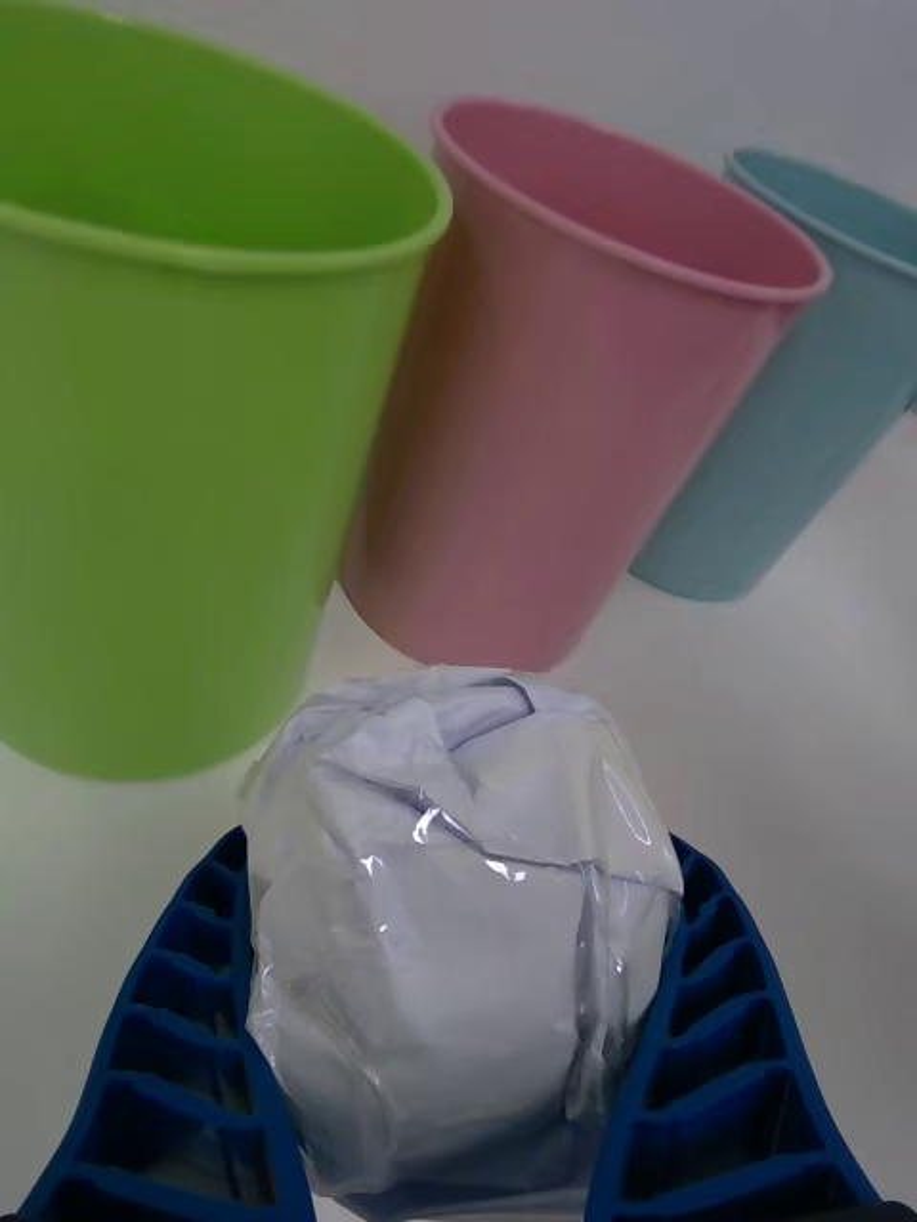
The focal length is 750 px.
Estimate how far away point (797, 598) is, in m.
0.53
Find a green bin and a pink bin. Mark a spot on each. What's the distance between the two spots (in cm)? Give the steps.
Green bin: pixel (201, 316), depth: about 16.4 cm
Pink bin: pixel (577, 329), depth: about 25.3 cm
Difference in the image plane: about 10.2 cm
Depth difference = 25.3 - 16.4 = 8.9 cm
Total distance = sqrt(difference in the image plane^2 + depth difference^2) = sqrt(10.2^2 + 8.9^2) = 13.5 cm
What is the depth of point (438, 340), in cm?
28.6
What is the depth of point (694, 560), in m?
0.47
